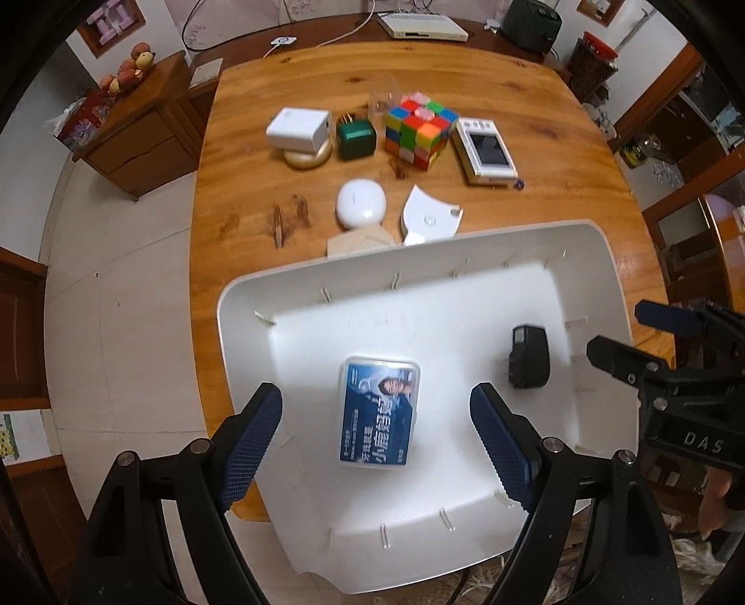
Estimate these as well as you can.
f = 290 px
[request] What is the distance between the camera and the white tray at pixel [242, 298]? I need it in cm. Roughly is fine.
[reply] 18cm
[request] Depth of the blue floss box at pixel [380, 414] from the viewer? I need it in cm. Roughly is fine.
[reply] 20cm
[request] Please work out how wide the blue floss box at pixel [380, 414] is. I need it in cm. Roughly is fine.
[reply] 5cm
